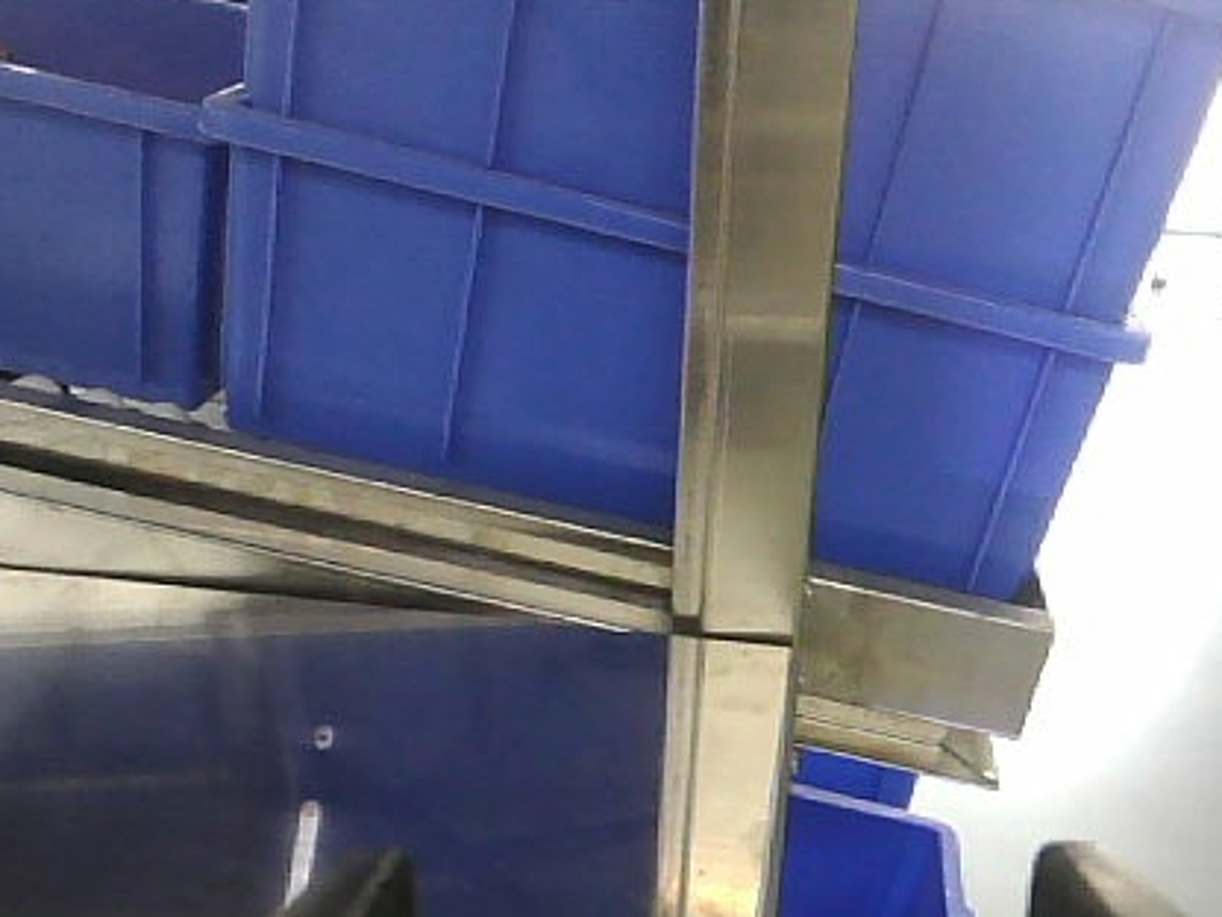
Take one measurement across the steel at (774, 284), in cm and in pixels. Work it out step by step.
Actual size ≈ 6.1 cm
Endpoints: (691, 280), (829, 287)
Size in pixels = √((829 − 691)² + (287 − 280)²) = 138 px
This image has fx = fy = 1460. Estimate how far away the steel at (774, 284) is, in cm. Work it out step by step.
Distance = focal length × actual size / size in pixels = 1460 × 6.1 / 138 = 64.5 cm
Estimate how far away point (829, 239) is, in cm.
62.7
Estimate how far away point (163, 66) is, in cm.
107.6
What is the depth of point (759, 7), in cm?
59.4
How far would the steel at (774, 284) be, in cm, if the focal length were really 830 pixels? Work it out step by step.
Distance = focal length × actual size / size in pixels = 830 × 6.1 / 138 = 36.7 cm
